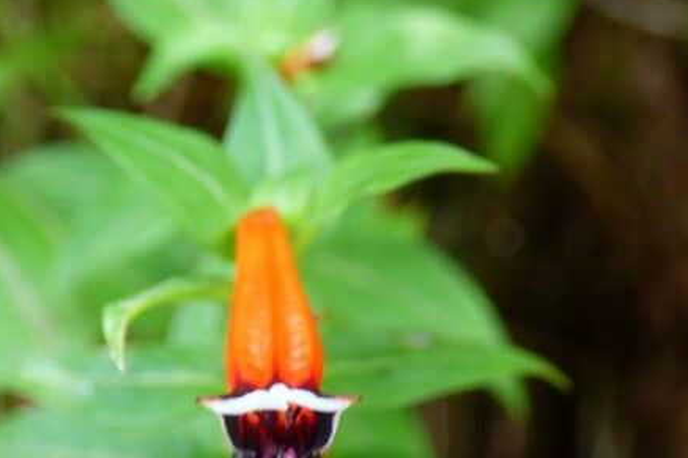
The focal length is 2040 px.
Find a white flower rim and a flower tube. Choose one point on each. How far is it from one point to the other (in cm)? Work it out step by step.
White flower rim: at (276, 402), depth ≈ 15.1 cm
Flower tube: at (273, 365), depth ≈ 15.4 cm
Difference in the image plane ≈ 0.3 cm
Depth difference = 15.4 - 15.1 = 0.3 cm
Total distance = √(difference in the image plane² + depth difference²) = √(0.3² + 0.3²) = 0.4 cm
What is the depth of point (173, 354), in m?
0.180
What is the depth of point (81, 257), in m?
0.205
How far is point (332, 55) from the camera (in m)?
0.211
